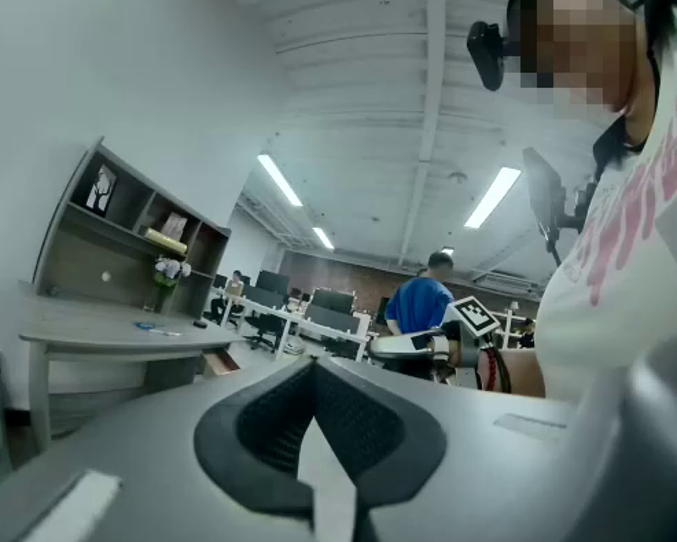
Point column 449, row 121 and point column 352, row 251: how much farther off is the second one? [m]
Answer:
~3.82m
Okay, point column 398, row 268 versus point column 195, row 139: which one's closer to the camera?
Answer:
Point column 195, row 139
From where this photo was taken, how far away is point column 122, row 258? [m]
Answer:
~0.66m
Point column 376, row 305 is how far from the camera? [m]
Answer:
~5.15m
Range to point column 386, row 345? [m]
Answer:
~0.27m
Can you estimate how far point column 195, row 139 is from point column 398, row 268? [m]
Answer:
~5.14m
